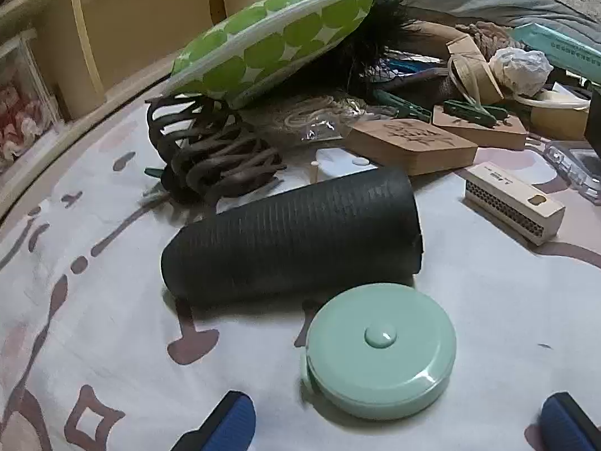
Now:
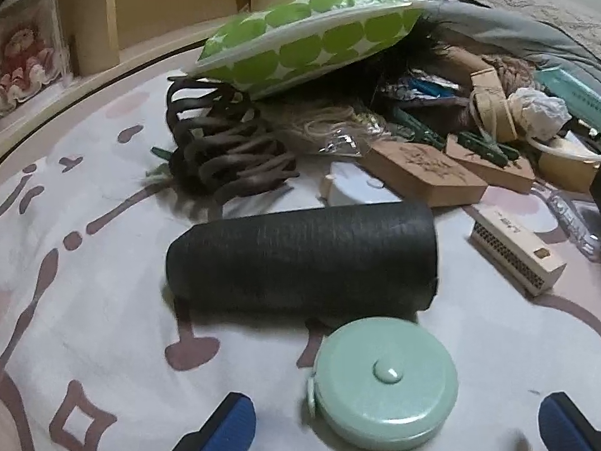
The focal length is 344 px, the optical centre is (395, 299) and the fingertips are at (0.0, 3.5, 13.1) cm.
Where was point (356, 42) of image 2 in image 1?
[317, 32]
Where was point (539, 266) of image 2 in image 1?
[536, 213]
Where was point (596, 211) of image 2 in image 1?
[595, 156]
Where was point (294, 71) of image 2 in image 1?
[264, 71]
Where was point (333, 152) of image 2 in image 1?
[314, 139]
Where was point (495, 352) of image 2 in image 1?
[498, 307]
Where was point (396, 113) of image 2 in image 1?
[378, 94]
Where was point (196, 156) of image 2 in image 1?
[182, 166]
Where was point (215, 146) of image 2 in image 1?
[199, 152]
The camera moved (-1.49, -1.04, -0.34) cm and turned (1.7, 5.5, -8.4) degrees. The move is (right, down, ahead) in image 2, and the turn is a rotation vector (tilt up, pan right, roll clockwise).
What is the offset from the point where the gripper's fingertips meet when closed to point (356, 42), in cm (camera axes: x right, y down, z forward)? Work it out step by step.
Match in image 1: (317, 32)
Lens distortion: large, but it mostly cancels out here
Without the rotation = (317, 32) rotated by (-1.7, -5.5, 8.4) degrees = (323, 32)
Shift in x = 323 - 356 = -33 px
Pixels from centre = 323 - 395 = -72 px
Depth = (focal length × move right - pixels from centre × move ahead) / shift = (344 × (-1.49) - (-72) × (-0.34)) / (-33) = (-512.56 - 24.48) / (-33) = -537.04 / (-33) = 16.3 cm
Right of the camera ≈ -2.4 cm
Down from the camera ≈ -15.4 cm
From the fingertips = (right, down, depth) - fingertips = (-2.4, -15.4, 16.3) - (0.0, 3.5, 13.1) = (-2.4, -18.9, 3.2) cm
Between the fingers? no
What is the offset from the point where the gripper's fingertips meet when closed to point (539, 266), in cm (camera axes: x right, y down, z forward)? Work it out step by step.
Match in image 1: (536, 213)
Lens distortion: large, but it mostly cancels out here
Without the rotation = (536, 213) rotated by (-1.7, -5.5, 8.4) degrees = (508, 245)
Shift in x = 508 - 539 = -31 px
Pixels from centre = 508 - 395 = 113 px
Depth = (focal length × move right - pixels from centre × move ahead) / shift = (344 × (-1.49) - 113 × (-0.34)) / (-31) = (-512.56 - (-38.42)) / (-31) = -474.14 / (-31) = 15.3 cm
Right of the camera ≈ 6.9 cm
Down from the camera ≈ -1.6 cm
From the fingertips = (right, down, depth) - fingertips = (6.9, -1.6, 15.3) - (0.0, 3.5, 13.1) = (6.9, -5.1, 2.2) cm
Between the fingers? no
